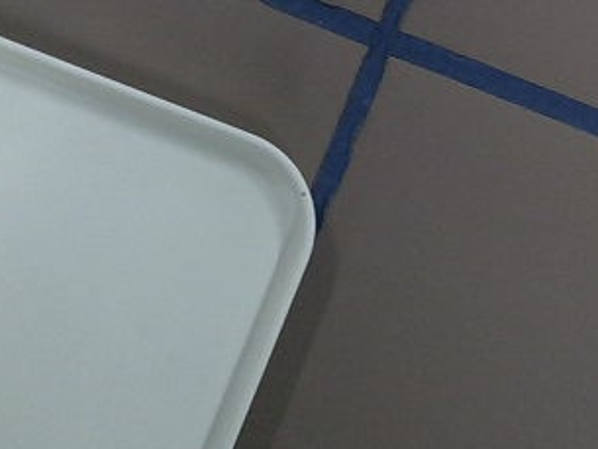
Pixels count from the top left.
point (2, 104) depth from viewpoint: 341 millimeters.
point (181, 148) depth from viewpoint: 337 millimeters.
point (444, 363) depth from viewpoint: 336 millimeters.
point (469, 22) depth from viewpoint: 332 millimeters.
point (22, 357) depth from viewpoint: 343 millimeters.
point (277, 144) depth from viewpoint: 337 millimeters.
